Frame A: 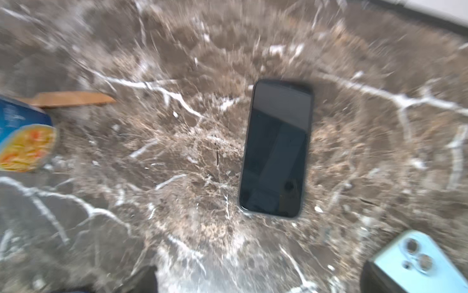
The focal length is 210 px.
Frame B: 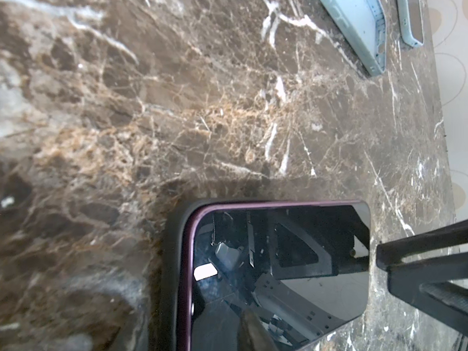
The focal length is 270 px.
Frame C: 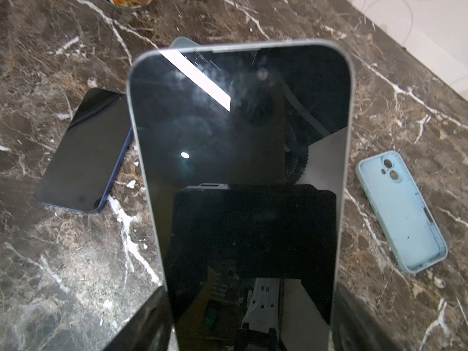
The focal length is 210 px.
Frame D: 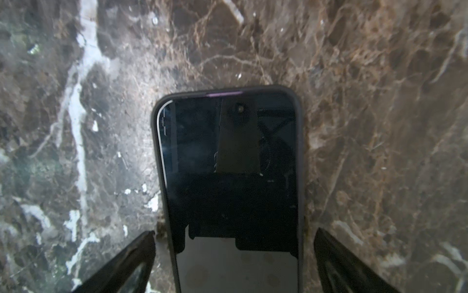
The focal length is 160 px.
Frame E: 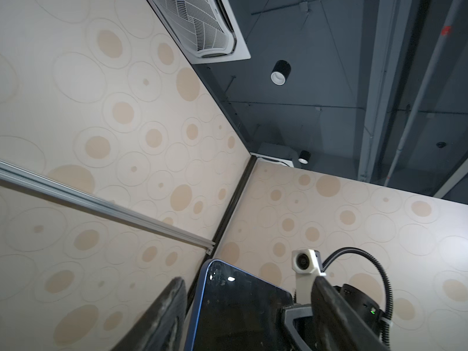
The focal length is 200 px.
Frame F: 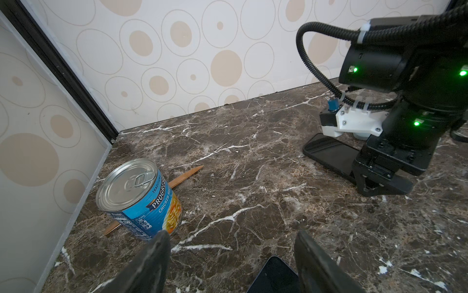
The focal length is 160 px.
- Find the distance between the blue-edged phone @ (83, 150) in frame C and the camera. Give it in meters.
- 0.264 meters
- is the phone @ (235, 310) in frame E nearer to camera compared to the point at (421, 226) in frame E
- yes
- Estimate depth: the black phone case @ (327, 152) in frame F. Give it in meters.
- 0.356 meters
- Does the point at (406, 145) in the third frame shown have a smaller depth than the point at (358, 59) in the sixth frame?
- no
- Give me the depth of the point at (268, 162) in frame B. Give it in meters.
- 0.161 meters
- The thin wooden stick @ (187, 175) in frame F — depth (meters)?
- 0.372 meters
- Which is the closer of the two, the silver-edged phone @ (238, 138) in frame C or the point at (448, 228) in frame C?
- the silver-edged phone @ (238, 138) in frame C
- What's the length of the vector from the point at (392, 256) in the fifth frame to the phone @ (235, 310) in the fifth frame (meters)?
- 0.798 meters
